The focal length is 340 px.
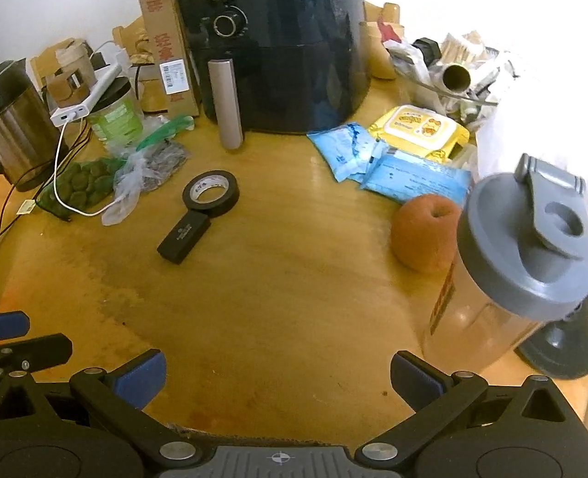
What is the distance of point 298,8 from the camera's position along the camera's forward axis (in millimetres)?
352

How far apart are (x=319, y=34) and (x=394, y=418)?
1.428ft

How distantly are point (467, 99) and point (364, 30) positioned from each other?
0.207m

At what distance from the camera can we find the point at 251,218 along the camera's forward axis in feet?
1.354

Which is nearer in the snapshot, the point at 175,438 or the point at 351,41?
the point at 175,438

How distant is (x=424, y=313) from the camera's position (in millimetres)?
312

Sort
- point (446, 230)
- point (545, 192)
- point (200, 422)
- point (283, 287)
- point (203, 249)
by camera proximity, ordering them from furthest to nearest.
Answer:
point (203, 249), point (283, 287), point (446, 230), point (200, 422), point (545, 192)

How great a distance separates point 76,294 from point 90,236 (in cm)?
9.8

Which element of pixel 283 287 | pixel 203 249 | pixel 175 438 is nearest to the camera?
pixel 175 438

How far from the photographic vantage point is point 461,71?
0.996ft

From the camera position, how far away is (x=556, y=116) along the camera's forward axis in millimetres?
271

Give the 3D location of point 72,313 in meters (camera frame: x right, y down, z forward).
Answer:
(-0.273, 0.087, 0.355)

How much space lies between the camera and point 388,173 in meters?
0.387

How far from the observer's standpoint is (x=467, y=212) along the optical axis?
0.169 metres

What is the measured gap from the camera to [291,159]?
0.473 meters

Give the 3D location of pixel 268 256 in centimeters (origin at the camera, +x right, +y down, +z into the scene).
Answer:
(-2.7, 1.9, 37.5)

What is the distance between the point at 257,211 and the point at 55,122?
36.9 cm

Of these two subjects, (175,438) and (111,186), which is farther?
(111,186)

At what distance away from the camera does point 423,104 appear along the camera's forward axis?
0.447m

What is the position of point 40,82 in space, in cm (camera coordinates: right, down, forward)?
(-102.4, -68.0, 102.4)

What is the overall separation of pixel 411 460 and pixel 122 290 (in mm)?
386

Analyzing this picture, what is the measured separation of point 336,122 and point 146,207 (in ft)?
0.981

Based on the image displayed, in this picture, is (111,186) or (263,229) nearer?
(263,229)
